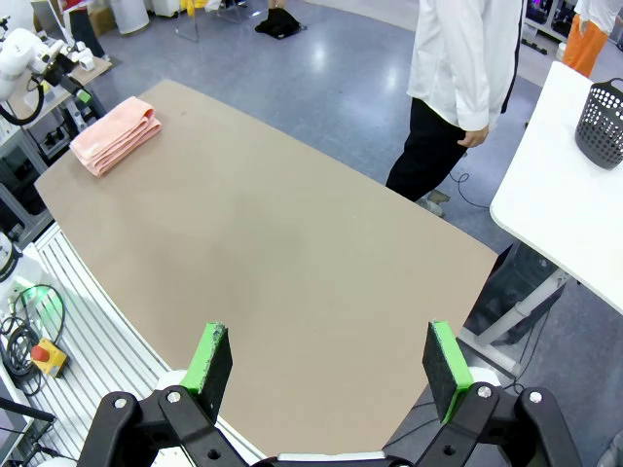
- point column 269, row 98 z distance from camera: 2.39 m
- range offset point column 371, row 160 behind point column 47, row 356: 1.38 m
- lens-to-point column 43, row 206 distance: 1.92 m
- more distant of point column 238, row 80 / point column 270, row 196: Point column 238, row 80
- point column 564, row 188 depth value: 0.81 m
- point column 43, row 206 to point column 238, row 80 straight line: 1.76 m
- straight-line distance point column 564, row 188 to point column 47, row 356: 1.43 m
